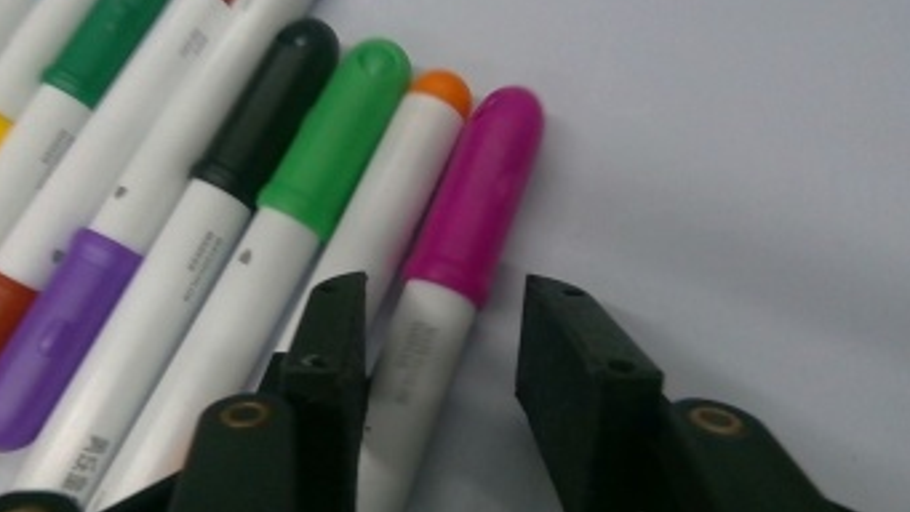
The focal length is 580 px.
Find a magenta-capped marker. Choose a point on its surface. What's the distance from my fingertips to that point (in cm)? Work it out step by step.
Where the fingertips would meet: pixel (432, 322), depth ≈ 11.2 cm
Magenta-capped marker: pixel (455, 254), depth ≈ 11.1 cm
Forward = object depth - fingertip depth = 11.1 - 11.2 = -0.1 cm
Right of the fingertips ≈ 0.4 cm
Down from the fingertips ≈ -1.3 cm
Straight-line distance = sqrt(forward^2 + right^2 + down^2) = sqrt((-0.1)^2 + 0.4^2 + (-1.3)^2) = 1.4 cm
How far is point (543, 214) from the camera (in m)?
0.125
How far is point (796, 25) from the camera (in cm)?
12.9
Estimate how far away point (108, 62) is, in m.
0.137
